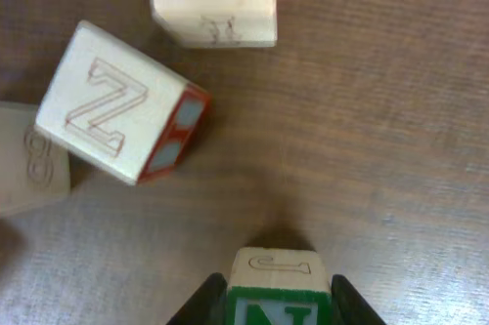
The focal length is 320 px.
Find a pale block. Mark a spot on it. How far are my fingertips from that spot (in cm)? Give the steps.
Where the fingertips would meet: pixel (275, 291), depth ≈ 9.5 cm
Pale block: pixel (120, 111), depth ≈ 8.1 cm
Ahead = object depth - fingertip depth = 8.1 - 9.5 = -1.4 cm
Right of the fingertips ≈ -3.9 cm
Down from the fingertips ≈ -5.1 cm
Distance = √(ahead² + right² + down²) = √((-1.4)² + (-3.9)² + (-5.1)²) = 6.6 cm
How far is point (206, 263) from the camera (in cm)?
11.8
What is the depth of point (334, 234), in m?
0.12
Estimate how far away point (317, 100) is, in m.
0.11
